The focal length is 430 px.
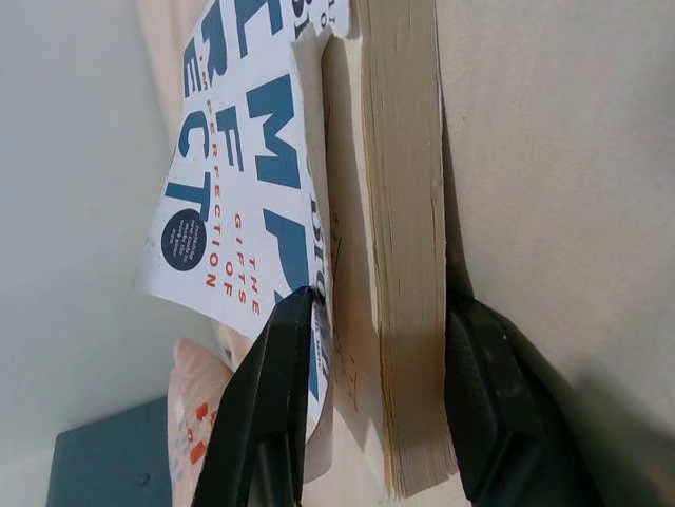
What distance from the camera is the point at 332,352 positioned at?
116 mm

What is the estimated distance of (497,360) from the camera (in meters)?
0.076

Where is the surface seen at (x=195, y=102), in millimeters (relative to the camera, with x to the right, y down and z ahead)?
(-66, -69, 199)

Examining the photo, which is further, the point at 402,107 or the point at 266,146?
the point at 266,146

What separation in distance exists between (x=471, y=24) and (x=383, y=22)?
0.015 metres

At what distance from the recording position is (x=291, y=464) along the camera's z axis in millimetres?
67

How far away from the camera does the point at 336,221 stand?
0.096m

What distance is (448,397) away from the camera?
0.090 meters

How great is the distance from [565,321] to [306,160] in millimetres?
61

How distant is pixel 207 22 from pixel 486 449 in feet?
0.584

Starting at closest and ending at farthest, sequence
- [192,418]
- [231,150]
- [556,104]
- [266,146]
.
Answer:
[556,104], [266,146], [231,150], [192,418]

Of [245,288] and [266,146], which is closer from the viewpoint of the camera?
[266,146]

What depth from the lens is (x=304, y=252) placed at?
11.1cm

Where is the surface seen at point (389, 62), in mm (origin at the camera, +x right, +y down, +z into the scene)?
(9, -33, 74)

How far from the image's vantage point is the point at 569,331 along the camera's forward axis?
7.2cm

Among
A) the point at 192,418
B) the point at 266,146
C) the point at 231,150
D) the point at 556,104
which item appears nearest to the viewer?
the point at 556,104

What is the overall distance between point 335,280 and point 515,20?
0.064 m

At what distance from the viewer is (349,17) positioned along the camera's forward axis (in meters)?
0.073

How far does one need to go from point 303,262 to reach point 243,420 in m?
0.051

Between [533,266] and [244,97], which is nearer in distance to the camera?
[533,266]

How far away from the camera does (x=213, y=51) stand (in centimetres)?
16.4

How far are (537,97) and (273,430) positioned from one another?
0.065 m

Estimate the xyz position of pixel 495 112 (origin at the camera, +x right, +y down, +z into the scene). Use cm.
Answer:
(2.7, -2.4, 7.3)
